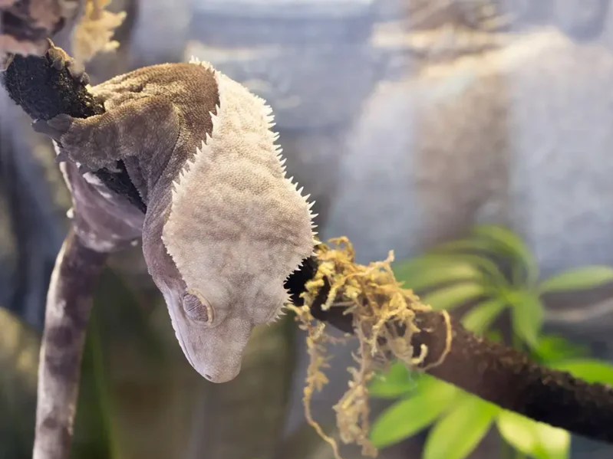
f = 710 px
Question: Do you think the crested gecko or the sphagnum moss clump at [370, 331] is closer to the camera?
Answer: the crested gecko

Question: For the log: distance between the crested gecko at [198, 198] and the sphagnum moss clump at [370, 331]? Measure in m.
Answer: approximately 0.055m

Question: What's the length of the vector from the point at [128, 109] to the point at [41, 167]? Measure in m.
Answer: approximately 0.125m

